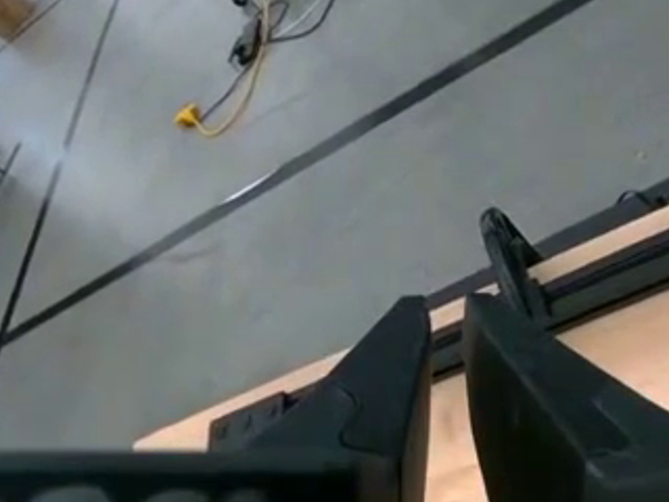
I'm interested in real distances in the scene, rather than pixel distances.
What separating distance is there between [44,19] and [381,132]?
13.838ft

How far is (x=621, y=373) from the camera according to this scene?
1.035ft

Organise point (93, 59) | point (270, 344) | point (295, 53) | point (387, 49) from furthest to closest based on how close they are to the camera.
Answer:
point (93, 59) → point (295, 53) → point (387, 49) → point (270, 344)

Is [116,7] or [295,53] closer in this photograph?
[295,53]

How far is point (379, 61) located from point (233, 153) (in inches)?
25.77

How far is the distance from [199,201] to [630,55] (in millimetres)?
1550

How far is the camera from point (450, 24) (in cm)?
207.4

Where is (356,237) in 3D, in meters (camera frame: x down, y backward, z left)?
(-0.039, -1.853, -0.063)

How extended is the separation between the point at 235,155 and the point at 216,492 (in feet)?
8.220

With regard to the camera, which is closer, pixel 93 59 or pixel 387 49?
pixel 387 49

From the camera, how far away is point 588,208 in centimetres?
142.0

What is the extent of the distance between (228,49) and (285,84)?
618 millimetres

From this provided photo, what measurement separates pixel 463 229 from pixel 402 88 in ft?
2.088

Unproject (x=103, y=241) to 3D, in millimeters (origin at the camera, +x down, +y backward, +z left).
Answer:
(-42, -2797, 919)

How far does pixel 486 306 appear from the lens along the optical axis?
9.9 cm

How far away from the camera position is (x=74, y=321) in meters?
2.616

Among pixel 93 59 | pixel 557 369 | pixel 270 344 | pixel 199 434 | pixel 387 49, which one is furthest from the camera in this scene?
pixel 93 59

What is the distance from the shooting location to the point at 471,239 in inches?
62.50

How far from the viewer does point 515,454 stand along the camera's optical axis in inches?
3.09

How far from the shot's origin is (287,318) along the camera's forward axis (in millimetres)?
1858

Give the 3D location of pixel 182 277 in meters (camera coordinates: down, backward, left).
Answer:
(0.083, -2.301, 0.496)

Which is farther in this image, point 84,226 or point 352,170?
point 84,226

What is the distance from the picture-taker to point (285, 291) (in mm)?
1927
